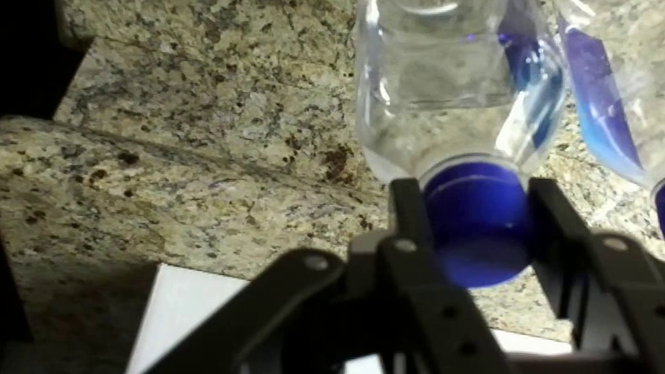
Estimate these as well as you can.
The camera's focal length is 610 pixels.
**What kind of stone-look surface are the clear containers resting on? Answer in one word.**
Granite

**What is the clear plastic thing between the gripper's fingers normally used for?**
Holding liquids

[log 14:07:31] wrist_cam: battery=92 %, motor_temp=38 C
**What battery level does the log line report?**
92 %

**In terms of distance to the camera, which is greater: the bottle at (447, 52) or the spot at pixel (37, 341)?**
the spot at pixel (37, 341)

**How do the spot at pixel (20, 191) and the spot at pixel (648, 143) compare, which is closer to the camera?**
the spot at pixel (648, 143)

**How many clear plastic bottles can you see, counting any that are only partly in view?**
There are two clear plastic bottles.

